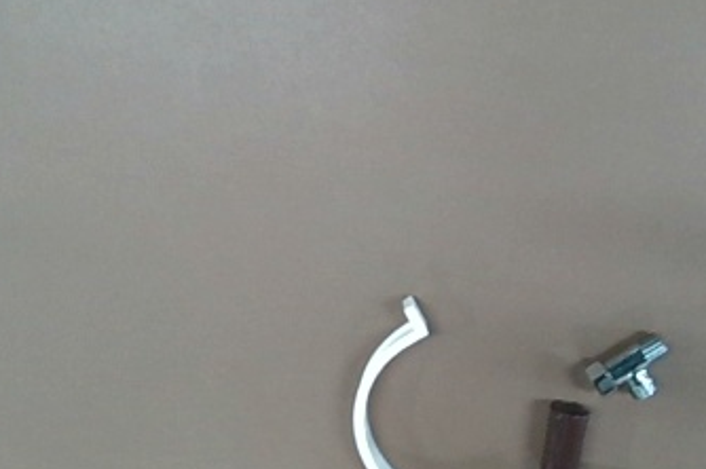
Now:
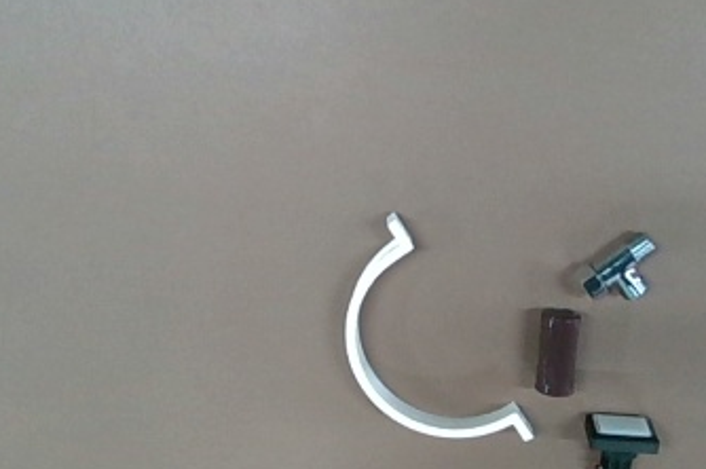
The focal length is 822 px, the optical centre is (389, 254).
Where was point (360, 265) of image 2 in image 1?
[373, 344]
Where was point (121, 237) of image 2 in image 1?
[137, 300]
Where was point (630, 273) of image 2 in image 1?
[641, 373]
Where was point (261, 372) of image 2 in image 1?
[266, 443]
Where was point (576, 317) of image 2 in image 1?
[584, 413]
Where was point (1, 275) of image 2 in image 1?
[14, 328]
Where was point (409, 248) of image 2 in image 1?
[423, 333]
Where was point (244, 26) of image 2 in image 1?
[275, 103]
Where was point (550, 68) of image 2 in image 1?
[575, 167]
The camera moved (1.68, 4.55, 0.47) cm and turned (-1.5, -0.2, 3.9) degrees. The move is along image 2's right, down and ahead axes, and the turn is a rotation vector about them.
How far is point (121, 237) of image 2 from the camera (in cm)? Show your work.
Match in image 1: (137, 300)
Lens distortion: small
With the camera's turn undone = (137, 300) rotated by (1.5, 0.2, -3.9) degrees = (143, 295)
Parallax in y = 295 − 237 = 58 px
Pixels from centre = 295 − 254 = 41 px
Depth = (focal length × move down − pixels from centre × move ahead) ÷ parallax = (822 × 4.55 − 41 × 0.47) ÷ 58 = (3740.1 − 19.27) ÷ 58 = 3720.83 ÷ 58 = 64.2 cm
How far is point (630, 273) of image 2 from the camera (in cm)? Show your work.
Match in image 1: (641, 373)
Lens distortion: small
With the camera's turn undone = (641, 373) rotated by (1.5, 0.2, -3.9) degrees = (650, 334)
Parallax in y = 334 − 273 = 61 px
Pixels from centre = 334 − 254 = 80 px
Depth = (focal length × move down − pixels from centre × move ahead) ÷ parallax = (822 × 4.55 − 80 × 0.47) ÷ 61 = (3740.1 − 37.6) ÷ 61 = 3702.5 ÷ 61 = 60.7 cm
